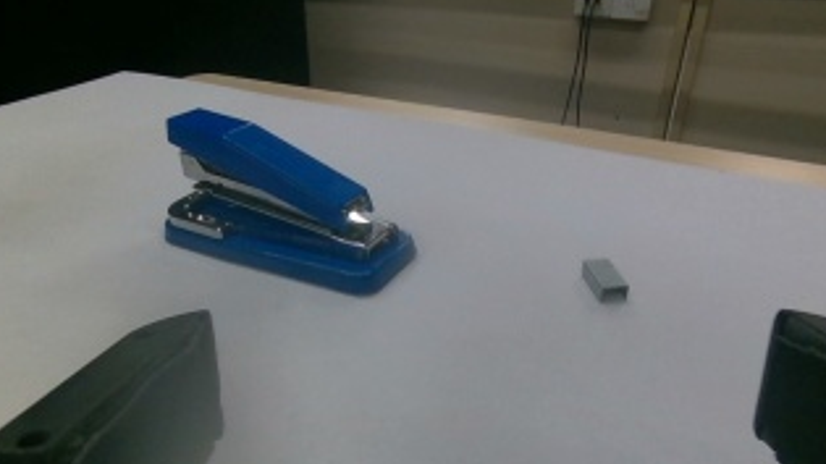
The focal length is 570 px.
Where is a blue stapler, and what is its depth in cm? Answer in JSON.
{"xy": [274, 213], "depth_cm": 27.9}
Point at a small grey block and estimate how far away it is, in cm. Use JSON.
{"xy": [604, 276], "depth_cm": 25.8}
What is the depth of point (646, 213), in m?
0.32
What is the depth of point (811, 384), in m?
0.08
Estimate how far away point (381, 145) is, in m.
0.41
